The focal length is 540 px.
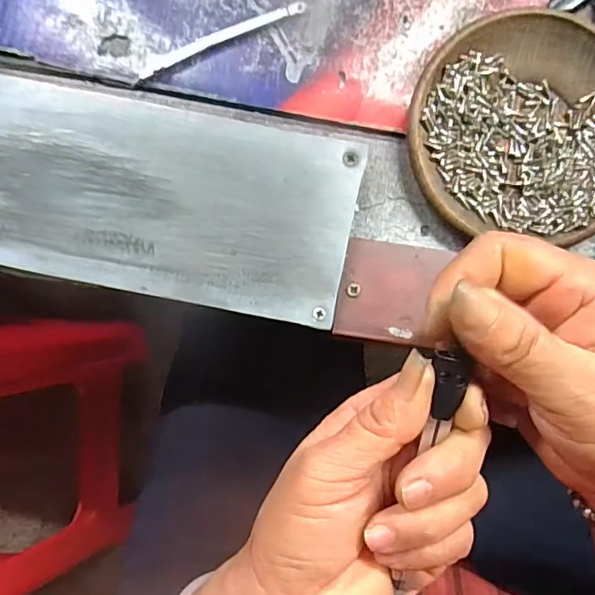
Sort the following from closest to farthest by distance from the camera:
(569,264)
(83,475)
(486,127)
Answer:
(569,264)
(486,127)
(83,475)

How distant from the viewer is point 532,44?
267mm

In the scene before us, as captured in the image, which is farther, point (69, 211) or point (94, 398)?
point (94, 398)

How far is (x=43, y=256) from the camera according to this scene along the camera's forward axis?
27.9 cm

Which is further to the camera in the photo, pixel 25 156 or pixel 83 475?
pixel 83 475

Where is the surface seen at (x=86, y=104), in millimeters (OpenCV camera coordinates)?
(-103, -95, 285)

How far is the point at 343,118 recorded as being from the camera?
0.283 meters

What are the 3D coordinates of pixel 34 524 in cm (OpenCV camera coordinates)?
(-41.6, 36.3, 87.9)

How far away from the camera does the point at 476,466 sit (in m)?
0.189

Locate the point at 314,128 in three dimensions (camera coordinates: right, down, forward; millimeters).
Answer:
(9, -87, 286)

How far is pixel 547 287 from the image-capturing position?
0.184 m

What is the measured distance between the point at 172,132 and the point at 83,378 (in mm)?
521

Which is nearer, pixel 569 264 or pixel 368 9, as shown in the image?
pixel 569 264

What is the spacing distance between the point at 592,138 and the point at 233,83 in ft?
0.599

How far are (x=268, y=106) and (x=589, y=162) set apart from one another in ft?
0.539

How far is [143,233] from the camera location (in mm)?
276

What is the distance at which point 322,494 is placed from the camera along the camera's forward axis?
18.9cm

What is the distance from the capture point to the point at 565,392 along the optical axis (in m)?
0.170

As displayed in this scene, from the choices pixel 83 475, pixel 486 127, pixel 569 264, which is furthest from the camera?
pixel 83 475

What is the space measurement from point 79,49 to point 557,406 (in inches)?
11.09

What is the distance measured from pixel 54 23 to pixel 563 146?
265mm

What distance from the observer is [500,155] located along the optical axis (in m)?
0.270

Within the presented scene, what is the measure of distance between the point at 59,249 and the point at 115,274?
0.031 m
